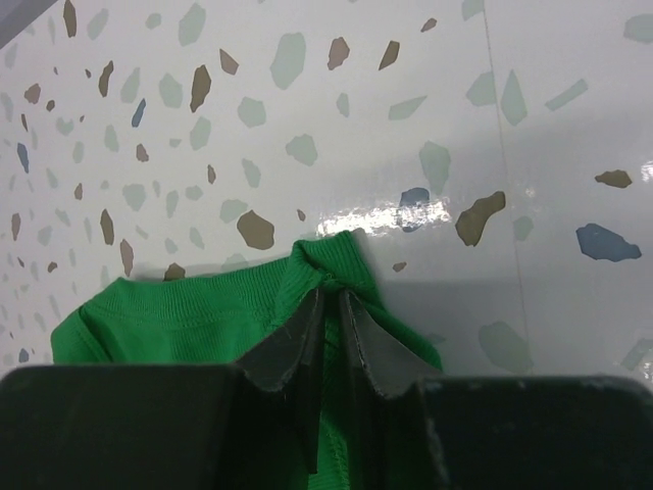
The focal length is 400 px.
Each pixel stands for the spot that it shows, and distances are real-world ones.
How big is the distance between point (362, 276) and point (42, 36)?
0.25 m

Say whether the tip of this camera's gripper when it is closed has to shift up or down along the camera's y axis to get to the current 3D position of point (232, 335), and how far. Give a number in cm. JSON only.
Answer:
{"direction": "down", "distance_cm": 2.1}

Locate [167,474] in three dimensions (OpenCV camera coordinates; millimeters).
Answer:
(-12, 16, 29)

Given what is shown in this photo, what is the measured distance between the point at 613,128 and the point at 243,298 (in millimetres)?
147

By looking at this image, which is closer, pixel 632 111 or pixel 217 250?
pixel 632 111

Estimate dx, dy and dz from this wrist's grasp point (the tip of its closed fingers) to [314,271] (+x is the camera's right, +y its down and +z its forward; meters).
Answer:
(-0.006, -0.010, 0.005)

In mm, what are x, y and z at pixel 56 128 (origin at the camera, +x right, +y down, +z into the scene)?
(-171, -76, 244)

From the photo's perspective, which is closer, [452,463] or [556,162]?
[452,463]

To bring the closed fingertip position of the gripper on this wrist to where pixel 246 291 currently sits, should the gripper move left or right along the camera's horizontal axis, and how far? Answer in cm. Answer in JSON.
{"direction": "left", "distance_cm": 3.8}

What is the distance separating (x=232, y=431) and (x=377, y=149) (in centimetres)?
11.7

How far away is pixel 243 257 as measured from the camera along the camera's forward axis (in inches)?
7.06

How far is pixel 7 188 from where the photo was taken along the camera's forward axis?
0.940 ft

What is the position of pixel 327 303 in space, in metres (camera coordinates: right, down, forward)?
(-0.003, 0.020, 0.152)

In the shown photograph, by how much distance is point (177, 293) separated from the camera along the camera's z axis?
19.9 centimetres

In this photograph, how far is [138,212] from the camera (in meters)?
0.21

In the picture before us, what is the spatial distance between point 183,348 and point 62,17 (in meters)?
0.20

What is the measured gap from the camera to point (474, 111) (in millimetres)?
124

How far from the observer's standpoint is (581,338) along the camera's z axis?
117mm

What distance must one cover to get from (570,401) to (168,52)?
21.2 cm

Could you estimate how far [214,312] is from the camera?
0.625ft

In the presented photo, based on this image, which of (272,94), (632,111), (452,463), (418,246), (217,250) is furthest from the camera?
(217,250)

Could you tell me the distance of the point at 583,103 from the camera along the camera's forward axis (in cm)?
10.9

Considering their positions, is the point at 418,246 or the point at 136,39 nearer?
the point at 418,246

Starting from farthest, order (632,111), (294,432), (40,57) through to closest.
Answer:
1. (40,57)
2. (632,111)
3. (294,432)

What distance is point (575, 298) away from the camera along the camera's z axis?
0.12 meters

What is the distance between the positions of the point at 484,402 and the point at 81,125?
0.27 m

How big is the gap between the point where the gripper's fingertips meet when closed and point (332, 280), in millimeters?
7
